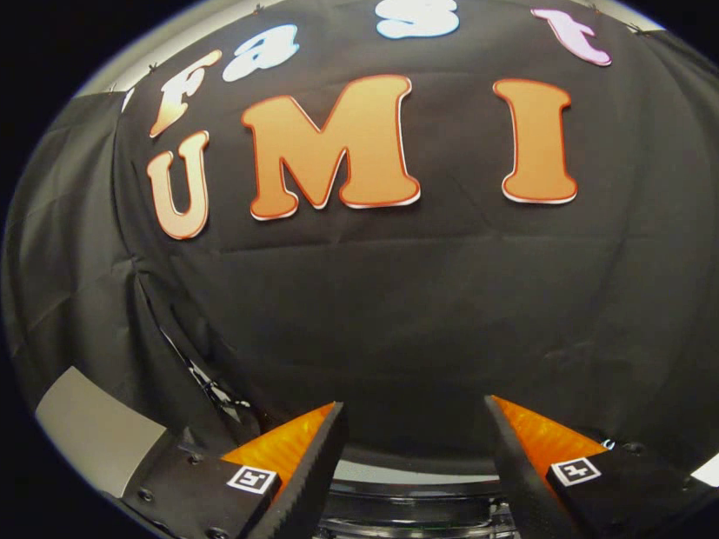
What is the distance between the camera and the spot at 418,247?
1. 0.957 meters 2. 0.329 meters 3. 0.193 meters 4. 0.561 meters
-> 4
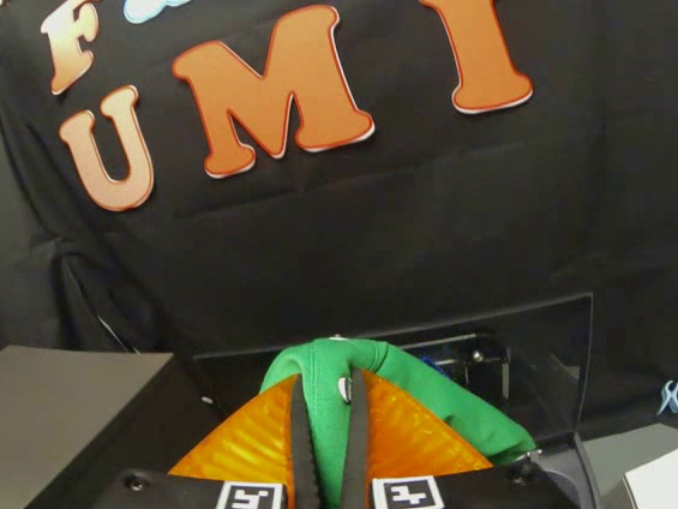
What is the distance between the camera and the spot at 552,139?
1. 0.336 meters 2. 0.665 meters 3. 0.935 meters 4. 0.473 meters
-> 2
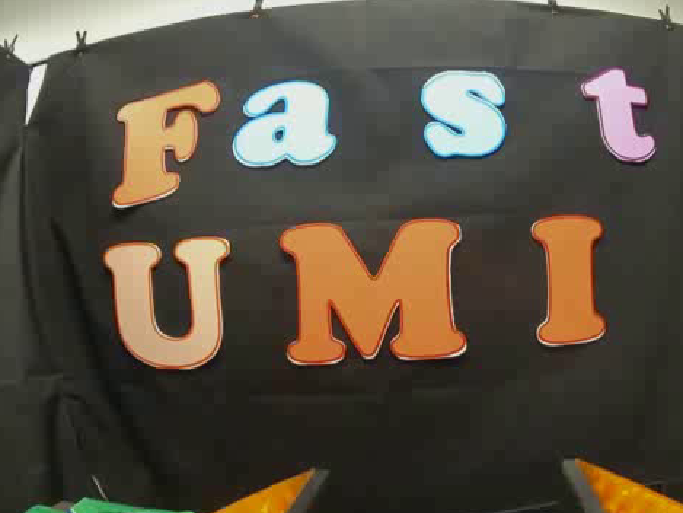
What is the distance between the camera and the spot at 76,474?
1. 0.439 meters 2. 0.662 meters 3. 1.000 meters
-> 3
